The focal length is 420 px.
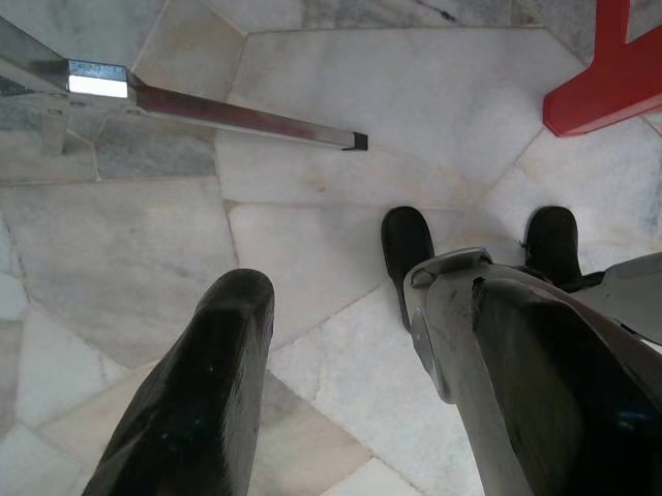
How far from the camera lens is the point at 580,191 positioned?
61.8 centimetres

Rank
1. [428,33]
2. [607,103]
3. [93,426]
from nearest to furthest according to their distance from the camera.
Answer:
1. [607,103]
2. [428,33]
3. [93,426]

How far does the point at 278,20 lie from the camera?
59.4 cm

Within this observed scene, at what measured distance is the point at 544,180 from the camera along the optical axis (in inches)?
24.28

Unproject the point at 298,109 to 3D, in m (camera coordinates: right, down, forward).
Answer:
(-0.053, -0.203, 0.608)

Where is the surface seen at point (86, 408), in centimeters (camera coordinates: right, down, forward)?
(-39.8, 25.6, 66.4)

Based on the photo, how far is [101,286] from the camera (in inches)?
25.30

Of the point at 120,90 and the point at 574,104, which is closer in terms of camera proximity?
the point at 120,90

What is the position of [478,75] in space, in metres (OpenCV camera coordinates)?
(0.207, -0.250, 0.603)

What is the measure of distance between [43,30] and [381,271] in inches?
23.52

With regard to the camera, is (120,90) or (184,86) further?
(184,86)

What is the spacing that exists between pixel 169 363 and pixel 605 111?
0.59m

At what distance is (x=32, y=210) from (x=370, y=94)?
53.6 cm

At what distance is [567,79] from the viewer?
60.0cm

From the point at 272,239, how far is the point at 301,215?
56mm

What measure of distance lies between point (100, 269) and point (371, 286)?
41.6 cm

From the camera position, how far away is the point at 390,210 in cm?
62.3

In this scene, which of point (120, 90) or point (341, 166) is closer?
point (120, 90)

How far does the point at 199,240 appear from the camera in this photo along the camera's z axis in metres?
0.63

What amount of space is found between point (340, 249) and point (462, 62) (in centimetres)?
32.4

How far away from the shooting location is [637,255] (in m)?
0.63

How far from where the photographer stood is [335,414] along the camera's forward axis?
65.5 centimetres

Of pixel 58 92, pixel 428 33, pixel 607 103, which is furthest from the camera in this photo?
pixel 428 33
